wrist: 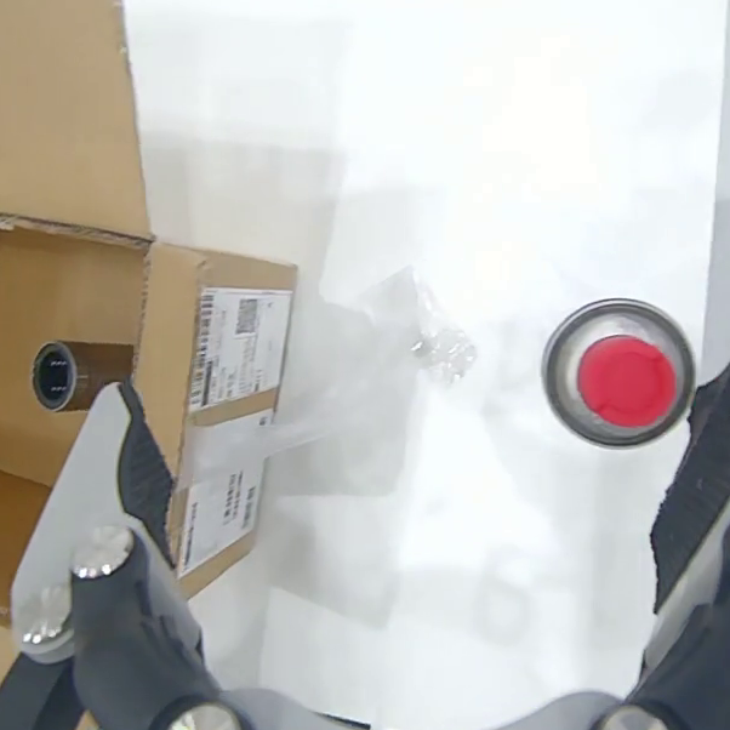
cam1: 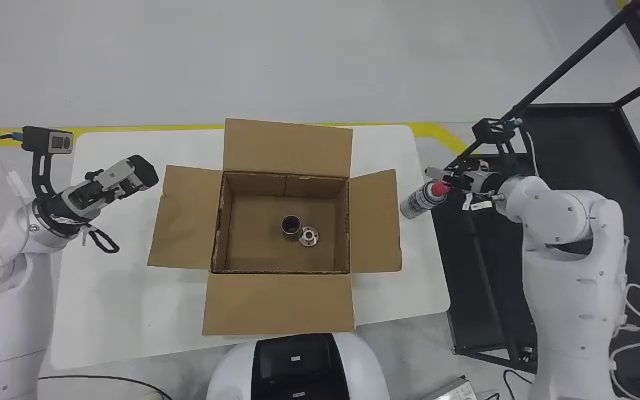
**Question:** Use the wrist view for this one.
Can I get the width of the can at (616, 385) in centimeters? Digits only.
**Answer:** 6.0

